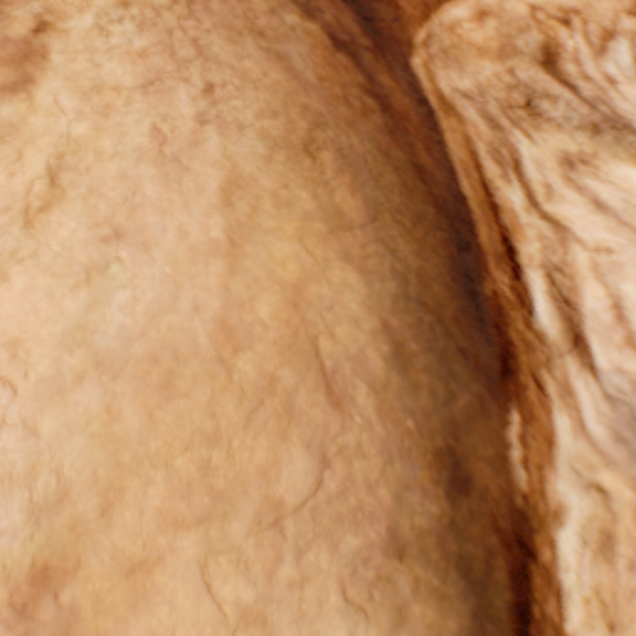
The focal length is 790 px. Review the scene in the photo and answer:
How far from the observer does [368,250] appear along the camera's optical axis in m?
2.77

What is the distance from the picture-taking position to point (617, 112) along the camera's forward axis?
4.73m

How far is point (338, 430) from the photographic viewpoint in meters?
2.35

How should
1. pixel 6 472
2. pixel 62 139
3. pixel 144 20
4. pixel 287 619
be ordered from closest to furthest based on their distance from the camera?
pixel 6 472, pixel 287 619, pixel 62 139, pixel 144 20

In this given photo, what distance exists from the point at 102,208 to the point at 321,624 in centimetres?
119

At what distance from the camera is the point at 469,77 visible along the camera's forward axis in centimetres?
435

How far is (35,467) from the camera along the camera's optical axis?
1921 mm

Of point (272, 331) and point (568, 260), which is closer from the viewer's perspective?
point (272, 331)

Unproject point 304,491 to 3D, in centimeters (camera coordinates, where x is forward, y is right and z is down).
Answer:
(222, -6, 42)

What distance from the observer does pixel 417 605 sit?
7.45ft

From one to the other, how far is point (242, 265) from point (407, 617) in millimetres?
974

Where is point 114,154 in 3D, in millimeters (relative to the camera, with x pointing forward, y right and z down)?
(2386, -636, -511)

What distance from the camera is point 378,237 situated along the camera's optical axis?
2830 mm

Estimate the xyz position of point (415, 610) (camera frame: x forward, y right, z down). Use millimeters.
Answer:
(2258, 203, 680)

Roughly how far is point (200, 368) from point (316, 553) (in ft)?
1.70

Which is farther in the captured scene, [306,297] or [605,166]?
[605,166]

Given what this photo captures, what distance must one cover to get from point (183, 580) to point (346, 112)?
1931 mm

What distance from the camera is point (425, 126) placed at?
3564 mm

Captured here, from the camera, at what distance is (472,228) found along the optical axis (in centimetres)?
329

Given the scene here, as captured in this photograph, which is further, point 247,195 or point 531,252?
point 531,252

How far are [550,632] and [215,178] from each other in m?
1.52

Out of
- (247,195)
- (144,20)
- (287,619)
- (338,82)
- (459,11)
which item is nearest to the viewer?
(287,619)

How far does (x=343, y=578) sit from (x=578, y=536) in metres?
0.87
